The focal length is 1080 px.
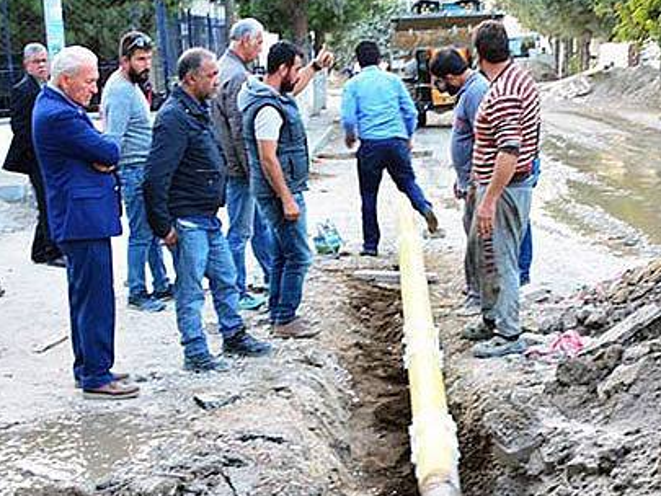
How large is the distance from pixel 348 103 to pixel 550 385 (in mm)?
4306

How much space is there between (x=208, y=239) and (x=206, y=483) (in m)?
2.03

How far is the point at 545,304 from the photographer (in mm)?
8028

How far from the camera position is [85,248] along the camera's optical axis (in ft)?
19.8

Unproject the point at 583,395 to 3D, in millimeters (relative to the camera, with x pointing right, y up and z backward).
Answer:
(1368, -799, -5763)

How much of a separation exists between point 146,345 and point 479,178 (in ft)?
7.99

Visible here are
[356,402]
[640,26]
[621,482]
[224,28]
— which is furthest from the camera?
[640,26]

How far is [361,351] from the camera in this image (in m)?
7.69

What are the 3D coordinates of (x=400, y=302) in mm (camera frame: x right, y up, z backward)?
(580, -452, -8926)

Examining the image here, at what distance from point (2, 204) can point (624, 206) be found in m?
7.73

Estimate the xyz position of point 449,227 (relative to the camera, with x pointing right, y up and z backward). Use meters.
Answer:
(1.32, 0.23, -11.95)

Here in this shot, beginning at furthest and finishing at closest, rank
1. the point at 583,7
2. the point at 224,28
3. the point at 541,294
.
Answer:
the point at 583,7
the point at 224,28
the point at 541,294

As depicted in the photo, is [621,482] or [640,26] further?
[640,26]

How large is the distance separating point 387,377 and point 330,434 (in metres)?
1.48

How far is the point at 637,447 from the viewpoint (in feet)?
15.8

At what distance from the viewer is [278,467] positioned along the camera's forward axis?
5.04 m

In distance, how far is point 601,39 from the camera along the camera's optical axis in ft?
163

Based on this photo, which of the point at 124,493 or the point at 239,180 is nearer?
the point at 124,493

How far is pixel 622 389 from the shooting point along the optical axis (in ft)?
18.1

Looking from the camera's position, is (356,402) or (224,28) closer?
(356,402)

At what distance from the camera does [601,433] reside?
518 centimetres

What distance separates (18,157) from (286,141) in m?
2.63

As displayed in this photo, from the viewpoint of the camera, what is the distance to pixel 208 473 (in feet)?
15.9
